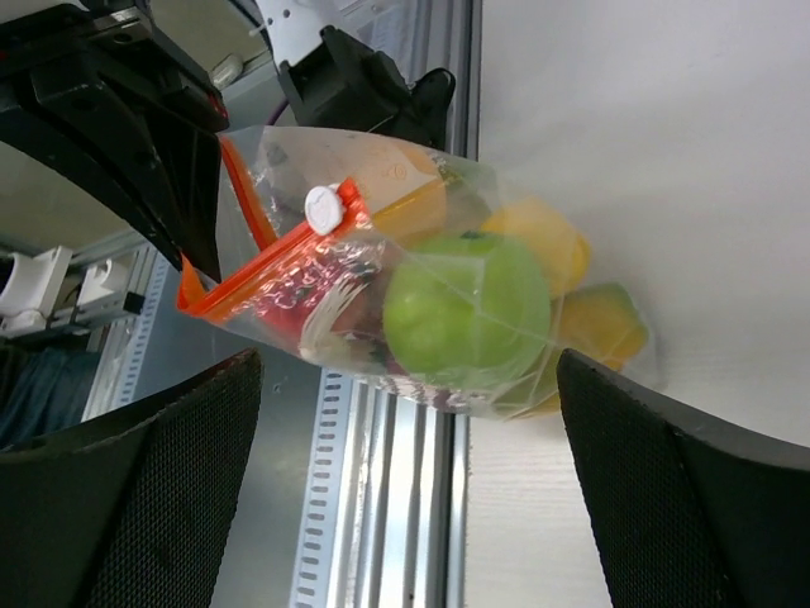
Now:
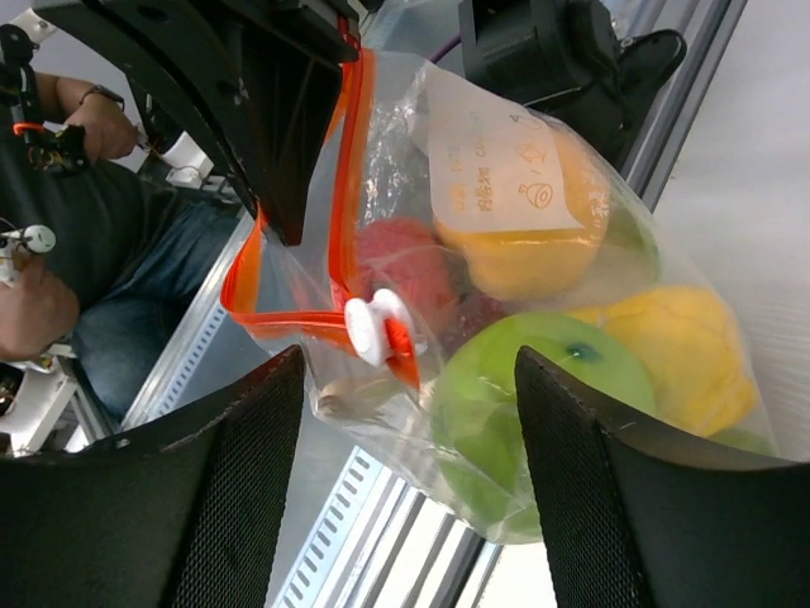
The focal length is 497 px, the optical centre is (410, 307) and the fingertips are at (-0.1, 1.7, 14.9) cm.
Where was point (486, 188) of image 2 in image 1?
[360, 185]
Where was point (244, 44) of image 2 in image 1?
[147, 123]
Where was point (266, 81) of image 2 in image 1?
[164, 154]
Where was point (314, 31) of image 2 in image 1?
[195, 104]
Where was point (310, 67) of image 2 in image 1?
[196, 135]
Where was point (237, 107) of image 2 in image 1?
[152, 171]
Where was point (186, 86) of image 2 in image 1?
[106, 164]
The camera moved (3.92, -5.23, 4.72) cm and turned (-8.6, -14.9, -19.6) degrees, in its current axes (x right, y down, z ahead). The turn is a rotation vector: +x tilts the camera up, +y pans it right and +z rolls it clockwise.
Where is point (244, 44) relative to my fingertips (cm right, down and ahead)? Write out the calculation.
Match in image 1: (147, 123)
Lens distortion: small
Corrected for the turn = (147, 123) rotated by (8.6, 14.9, 19.6) degrees = (366, -5)
Shift in x = 366 - 244 = 122 px
Pixels from centre = 366 - 410 = -44 px
Depth = (focal length * move right - pixels from centre * move ahead) / shift = (497 * 3.92 - (-44) * 4.72) / 122 = (1948.24 - (-207.68)) / 122 = 2155.92 / 122 = 17.7 cm
Right of the camera ~ -6.0 cm
Down from the camera ~ -9.5 cm
Offset = (right, down, depth) - fingertips = (-6.0, -9.5, 17.7) - (-0.1, 1.7, 14.9) = (-5.9, -11.2, 2.8) cm
If I closed now, would that point be between the fingertips? no
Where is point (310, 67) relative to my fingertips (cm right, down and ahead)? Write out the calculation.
Match in image 1: (196, 135)
Lens distortion: small
Corrected for the turn = (196, 135) rotated by (8.6, 14.9, 19.6) degrees = (406, 18)
Shift in x = 406 - 310 = 96 px
Pixels from centre = 406 - 410 = -4 px
Depth = (focal length * move right - pixels from centre * move ahead) / shift = (497 * 3.92 - (-4) * 4.72) / 96 = (1948.24 - (-18.88)) / 96 = 1967.12 / 96 = 20.5 cm
Right of the camera = (x - centre x) * depth / focal length = (310 - 410) * 20.5 / 497 = -4.1 cm
Down from the camera = (y - centre y) * depth / focal length = (67 - 307) * 20.5 / 497 = -9.9 cm
Offset = (right, down, depth) - fingertips = (-4.1, -9.9, 20.5) - (-0.1, 1.7, 14.9) = (-4.0, -11.6, 5.6) cm
If I closed now, would that point be between the fingertips? no
